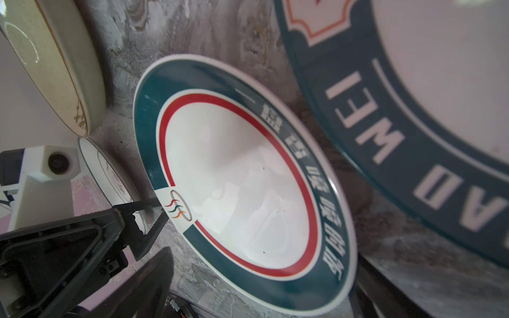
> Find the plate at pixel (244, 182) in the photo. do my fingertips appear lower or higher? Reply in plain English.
The fingertips are lower in the photo.
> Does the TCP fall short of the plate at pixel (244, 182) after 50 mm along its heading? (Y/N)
N
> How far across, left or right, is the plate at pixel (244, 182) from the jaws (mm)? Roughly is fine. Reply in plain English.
7 mm left, approximately.
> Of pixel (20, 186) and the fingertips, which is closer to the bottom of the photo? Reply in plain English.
The fingertips are closer to the bottom edge than pixel (20, 186).
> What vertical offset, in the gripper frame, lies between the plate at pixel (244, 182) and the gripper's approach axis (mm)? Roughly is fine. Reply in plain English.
Go 20 mm up.
